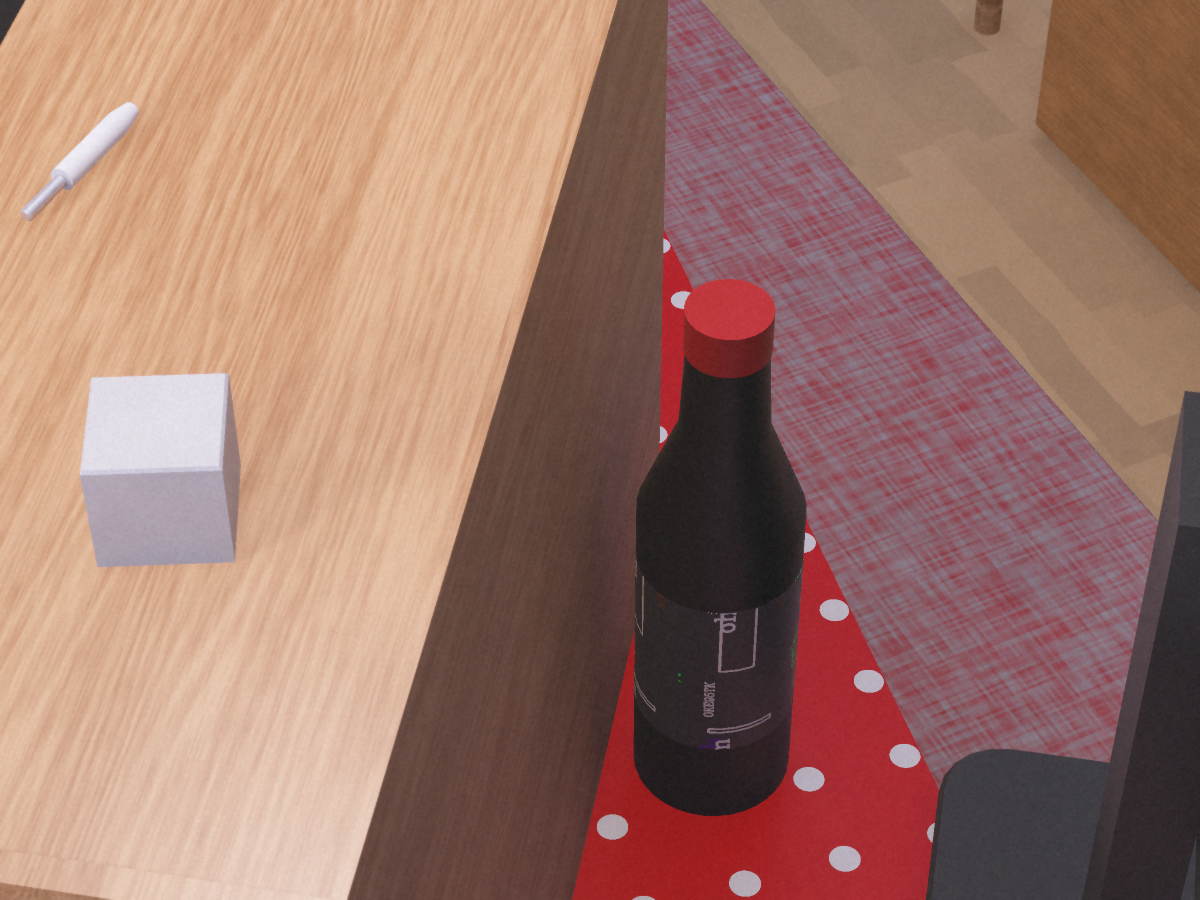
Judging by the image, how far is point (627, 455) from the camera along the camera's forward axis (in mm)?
1026

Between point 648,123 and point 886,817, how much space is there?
0.930 ft

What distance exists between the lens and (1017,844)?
40.76 inches

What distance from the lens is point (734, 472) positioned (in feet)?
3.099

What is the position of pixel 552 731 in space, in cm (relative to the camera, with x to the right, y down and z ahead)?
(-1.6, 9.3, 91.7)

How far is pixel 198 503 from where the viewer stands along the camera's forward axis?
2.202 ft

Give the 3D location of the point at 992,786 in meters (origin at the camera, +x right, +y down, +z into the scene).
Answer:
(0.148, 0.127, 1.054)

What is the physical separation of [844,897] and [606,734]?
112 mm

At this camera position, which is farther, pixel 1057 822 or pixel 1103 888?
pixel 1057 822

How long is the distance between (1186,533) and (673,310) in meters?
0.505

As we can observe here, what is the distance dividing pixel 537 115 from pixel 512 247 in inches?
2.33

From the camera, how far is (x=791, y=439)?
120.4cm

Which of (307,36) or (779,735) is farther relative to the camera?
(779,735)

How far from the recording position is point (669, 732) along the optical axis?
1.031m

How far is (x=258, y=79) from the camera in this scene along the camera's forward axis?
825mm

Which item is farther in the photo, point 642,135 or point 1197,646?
point 642,135

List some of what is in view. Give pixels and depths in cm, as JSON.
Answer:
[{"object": "bottle", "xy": [718, 571], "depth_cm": 96.1}]

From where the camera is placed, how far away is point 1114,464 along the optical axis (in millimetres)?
2517
